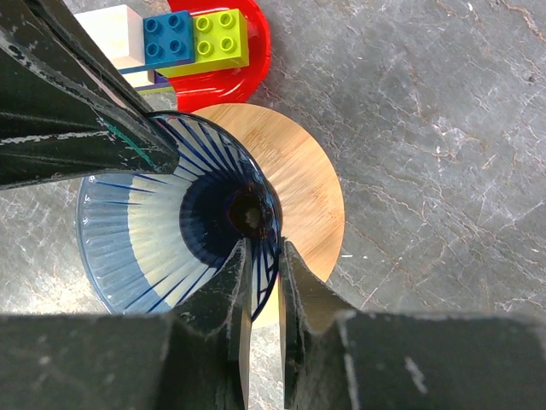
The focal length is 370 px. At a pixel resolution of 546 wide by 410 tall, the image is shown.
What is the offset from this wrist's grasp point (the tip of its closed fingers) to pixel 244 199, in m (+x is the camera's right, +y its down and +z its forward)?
(-0.014, -0.020, 0.061)

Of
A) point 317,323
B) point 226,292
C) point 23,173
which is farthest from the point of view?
point 23,173

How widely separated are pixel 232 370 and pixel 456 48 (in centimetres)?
27.0

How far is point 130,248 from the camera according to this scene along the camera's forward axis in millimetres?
186

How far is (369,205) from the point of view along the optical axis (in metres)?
0.27

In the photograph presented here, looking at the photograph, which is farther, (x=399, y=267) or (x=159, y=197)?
(x=399, y=267)

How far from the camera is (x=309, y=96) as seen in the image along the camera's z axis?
0.28 m

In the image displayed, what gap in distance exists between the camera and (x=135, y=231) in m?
0.19

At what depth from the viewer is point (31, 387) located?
0.03 meters

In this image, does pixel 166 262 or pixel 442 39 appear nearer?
pixel 166 262

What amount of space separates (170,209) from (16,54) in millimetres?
112

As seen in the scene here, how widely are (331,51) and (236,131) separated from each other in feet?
0.42

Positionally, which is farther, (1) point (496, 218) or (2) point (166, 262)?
(1) point (496, 218)

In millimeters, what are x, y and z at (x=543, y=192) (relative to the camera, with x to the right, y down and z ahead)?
(180, -8, 245)

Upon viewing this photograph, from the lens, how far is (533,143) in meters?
0.25

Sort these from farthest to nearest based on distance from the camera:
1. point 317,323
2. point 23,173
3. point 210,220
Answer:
1. point 210,220
2. point 23,173
3. point 317,323

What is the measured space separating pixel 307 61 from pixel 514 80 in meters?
0.14

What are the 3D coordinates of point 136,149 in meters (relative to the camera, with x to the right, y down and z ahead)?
(-0.054, -0.022, 0.146)

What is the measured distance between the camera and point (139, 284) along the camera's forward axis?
182 mm

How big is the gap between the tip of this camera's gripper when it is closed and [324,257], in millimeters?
45

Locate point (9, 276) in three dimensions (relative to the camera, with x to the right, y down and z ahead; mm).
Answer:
(-251, 68, 347)

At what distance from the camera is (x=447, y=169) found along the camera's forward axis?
0.846 feet

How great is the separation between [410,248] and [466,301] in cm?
5.2

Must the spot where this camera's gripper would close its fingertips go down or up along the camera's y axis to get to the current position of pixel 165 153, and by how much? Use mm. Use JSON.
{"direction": "up", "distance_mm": 39}

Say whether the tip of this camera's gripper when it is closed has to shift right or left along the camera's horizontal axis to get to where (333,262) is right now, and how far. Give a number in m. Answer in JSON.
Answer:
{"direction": "right", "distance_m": 0.032}

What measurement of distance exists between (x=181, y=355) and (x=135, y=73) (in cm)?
27.3

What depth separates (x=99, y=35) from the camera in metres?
0.23
